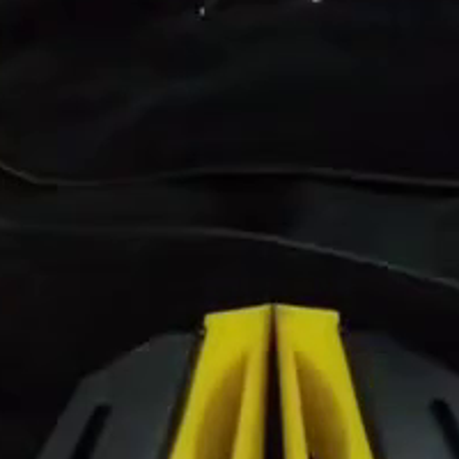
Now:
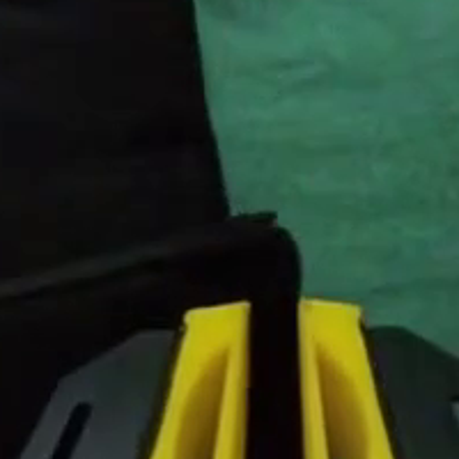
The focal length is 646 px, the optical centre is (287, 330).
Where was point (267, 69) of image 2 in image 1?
out of view
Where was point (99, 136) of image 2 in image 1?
out of view
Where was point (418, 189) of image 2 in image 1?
out of view
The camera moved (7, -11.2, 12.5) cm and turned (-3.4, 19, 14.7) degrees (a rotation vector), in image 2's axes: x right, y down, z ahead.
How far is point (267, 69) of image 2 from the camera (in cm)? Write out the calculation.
Same point in image 1: out of view, so can't triangulate
Estimated depth ≈ 35.2 cm
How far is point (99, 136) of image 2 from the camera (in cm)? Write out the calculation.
Same point in image 1: out of view, so can't triangulate
Estimated depth ≈ 31.7 cm
